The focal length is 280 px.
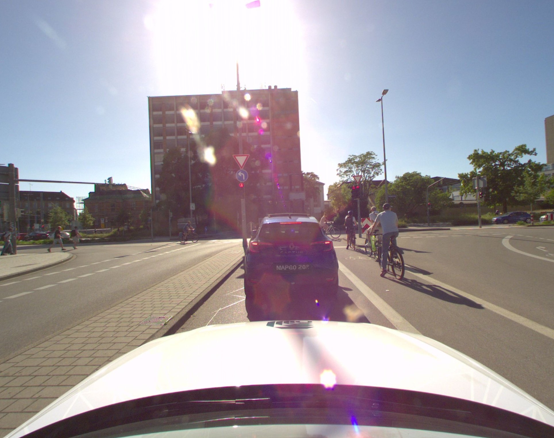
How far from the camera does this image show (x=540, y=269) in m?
7.24

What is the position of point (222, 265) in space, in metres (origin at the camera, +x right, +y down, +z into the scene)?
(-1.58, 1.35, 8.25)

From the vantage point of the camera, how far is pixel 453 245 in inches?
485

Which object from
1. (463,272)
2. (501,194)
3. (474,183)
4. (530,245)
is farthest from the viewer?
(501,194)

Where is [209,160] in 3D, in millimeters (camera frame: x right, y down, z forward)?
(-12114, -10448, 50548)

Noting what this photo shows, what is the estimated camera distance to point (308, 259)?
194 inches

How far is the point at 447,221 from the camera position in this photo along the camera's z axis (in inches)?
1645

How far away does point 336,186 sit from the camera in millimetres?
77815

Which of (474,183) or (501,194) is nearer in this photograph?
(474,183)

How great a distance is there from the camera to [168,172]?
172 ft

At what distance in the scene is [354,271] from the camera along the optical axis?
7.63m

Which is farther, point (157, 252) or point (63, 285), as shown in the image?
point (157, 252)

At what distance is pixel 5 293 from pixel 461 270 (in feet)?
38.1

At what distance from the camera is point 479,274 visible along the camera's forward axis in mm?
6822

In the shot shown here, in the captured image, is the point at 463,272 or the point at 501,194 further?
the point at 501,194

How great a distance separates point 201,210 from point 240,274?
46.2 metres

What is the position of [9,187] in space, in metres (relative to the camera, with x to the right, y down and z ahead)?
(-18.58, -2.18, 19.93)

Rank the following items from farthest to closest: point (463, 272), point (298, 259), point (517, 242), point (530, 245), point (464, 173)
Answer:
point (464, 173) → point (517, 242) → point (530, 245) → point (463, 272) → point (298, 259)

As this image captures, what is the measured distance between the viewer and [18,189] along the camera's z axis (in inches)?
805

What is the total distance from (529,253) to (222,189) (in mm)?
46153

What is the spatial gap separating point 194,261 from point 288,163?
71810 mm

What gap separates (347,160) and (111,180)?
5179 centimetres

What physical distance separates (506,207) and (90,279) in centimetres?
5910
